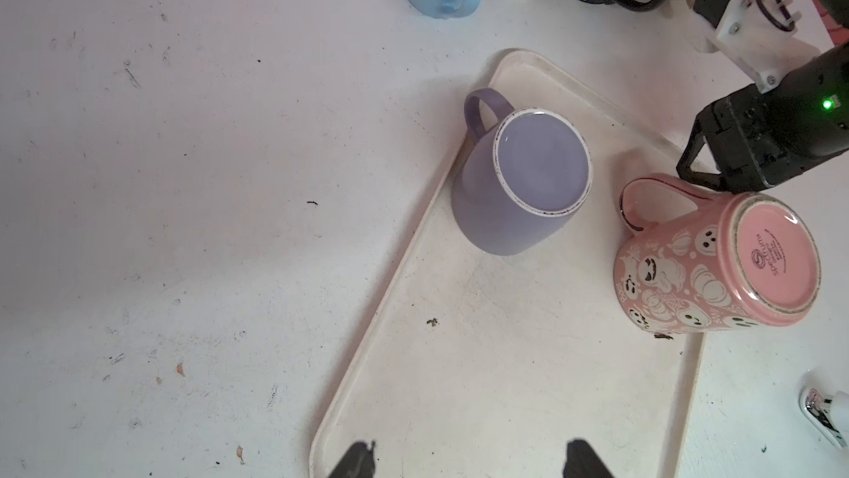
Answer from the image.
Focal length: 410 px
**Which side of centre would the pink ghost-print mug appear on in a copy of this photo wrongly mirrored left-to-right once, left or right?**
Left

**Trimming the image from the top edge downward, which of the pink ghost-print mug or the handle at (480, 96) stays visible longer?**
The pink ghost-print mug

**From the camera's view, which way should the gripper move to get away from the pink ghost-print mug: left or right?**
Left

